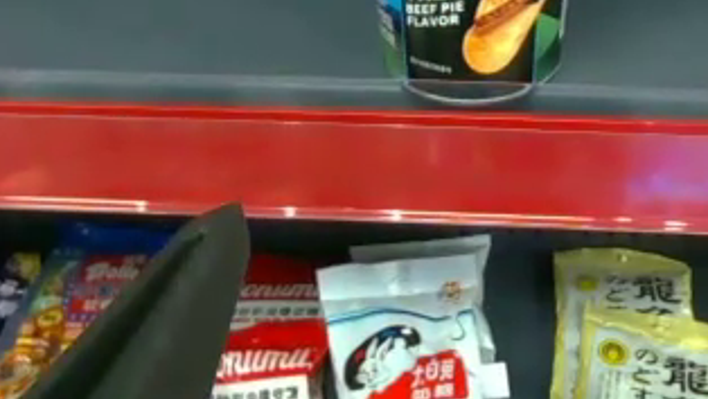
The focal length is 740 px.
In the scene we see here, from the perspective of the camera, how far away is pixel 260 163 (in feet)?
0.90

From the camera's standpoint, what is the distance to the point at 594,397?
586mm

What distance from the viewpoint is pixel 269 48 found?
29.4 cm

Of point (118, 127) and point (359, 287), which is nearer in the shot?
point (118, 127)

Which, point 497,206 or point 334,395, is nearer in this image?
point 497,206

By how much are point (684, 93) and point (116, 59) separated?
209mm

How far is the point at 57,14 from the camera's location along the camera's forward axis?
333 millimetres

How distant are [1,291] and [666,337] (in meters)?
0.63

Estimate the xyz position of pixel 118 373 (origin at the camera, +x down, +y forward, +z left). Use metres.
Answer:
(0.021, 0.091, 0.027)

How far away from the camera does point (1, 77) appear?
30.1 cm

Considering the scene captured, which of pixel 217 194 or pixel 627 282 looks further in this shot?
pixel 627 282

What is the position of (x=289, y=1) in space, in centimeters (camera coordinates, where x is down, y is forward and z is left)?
(-8.1, 32.0, 2.5)

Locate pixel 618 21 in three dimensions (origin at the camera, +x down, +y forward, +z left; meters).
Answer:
(-0.069, 0.283, -0.103)

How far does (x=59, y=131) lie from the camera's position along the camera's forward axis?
285mm

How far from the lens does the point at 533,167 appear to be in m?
0.26

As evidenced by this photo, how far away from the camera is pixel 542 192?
25.7cm

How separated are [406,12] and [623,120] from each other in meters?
0.08

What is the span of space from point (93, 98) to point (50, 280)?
0.51 m

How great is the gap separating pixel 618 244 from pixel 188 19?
522 millimetres

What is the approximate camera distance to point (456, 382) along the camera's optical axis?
0.60m

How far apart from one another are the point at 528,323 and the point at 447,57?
475 millimetres
